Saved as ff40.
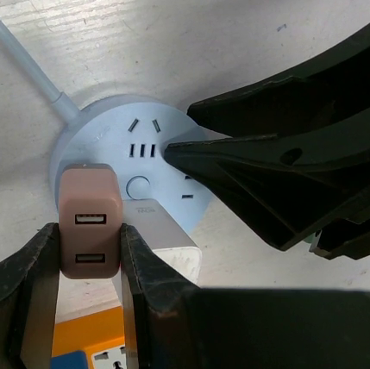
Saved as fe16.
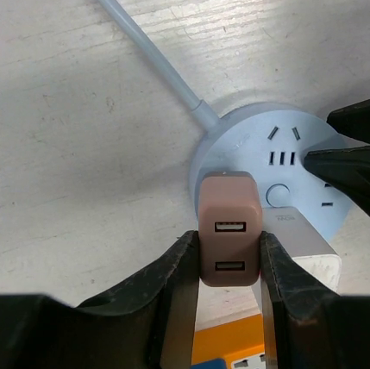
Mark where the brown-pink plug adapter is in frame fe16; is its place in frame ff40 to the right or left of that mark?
left
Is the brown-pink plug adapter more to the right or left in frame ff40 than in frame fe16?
left
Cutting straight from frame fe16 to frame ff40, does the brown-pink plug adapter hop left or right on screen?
left
